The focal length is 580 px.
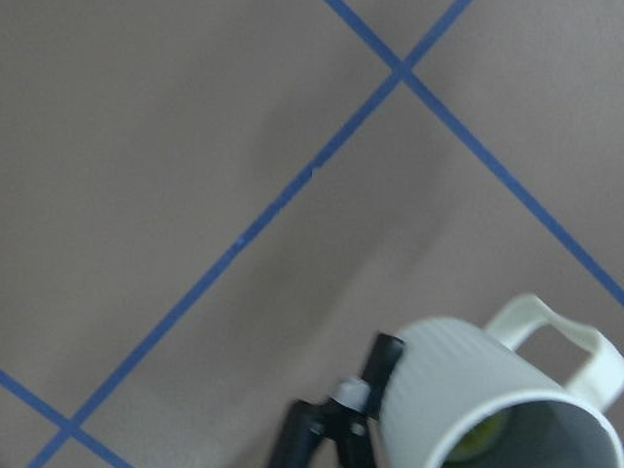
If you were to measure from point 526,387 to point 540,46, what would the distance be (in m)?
0.318

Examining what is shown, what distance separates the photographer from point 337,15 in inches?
17.19

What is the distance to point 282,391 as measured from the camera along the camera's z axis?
497 mm

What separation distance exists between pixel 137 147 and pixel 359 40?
190mm

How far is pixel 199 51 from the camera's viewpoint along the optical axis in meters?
0.436

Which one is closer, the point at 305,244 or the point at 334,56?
the point at 334,56

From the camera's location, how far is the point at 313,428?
0.928ft

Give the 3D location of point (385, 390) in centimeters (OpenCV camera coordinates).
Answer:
(3.7, 7.7, 28.7)

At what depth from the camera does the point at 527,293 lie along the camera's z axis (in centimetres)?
49.4

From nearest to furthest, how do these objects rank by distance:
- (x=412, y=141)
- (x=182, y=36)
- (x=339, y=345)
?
(x=182, y=36) < (x=412, y=141) < (x=339, y=345)

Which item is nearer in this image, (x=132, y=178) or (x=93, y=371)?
(x=132, y=178)

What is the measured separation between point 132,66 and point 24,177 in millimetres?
118

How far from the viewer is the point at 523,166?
471 mm

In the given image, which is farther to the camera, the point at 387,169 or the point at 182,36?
the point at 387,169

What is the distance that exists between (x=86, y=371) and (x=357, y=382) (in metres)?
0.282

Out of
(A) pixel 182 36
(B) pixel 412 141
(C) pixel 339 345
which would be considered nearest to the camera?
(A) pixel 182 36

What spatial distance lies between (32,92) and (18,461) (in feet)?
0.988

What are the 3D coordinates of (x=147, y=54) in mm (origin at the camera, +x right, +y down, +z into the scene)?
(-123, -134, 434)

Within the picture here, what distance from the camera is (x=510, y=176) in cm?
47.2

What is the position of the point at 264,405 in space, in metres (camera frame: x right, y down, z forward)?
(-0.041, 0.146, 0.499)

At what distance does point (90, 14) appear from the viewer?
425 mm

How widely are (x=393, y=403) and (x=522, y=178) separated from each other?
0.891 feet

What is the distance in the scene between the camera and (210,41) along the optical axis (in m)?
0.435
